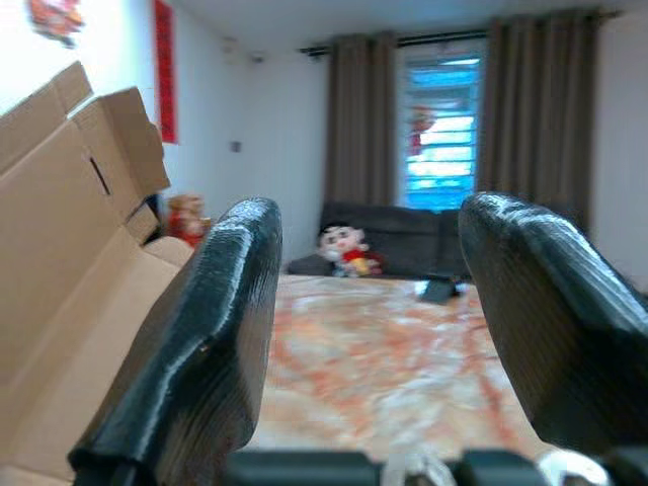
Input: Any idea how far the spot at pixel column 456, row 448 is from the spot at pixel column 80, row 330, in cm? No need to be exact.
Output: 34 centimeters
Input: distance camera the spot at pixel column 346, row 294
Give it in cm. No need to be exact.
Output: 98 centimeters
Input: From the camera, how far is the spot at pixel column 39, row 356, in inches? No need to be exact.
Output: 9 inches
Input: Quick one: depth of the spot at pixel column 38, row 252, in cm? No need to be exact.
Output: 23 centimeters
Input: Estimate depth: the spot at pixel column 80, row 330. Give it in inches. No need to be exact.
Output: 10 inches
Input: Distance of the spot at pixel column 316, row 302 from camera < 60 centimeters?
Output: Nope
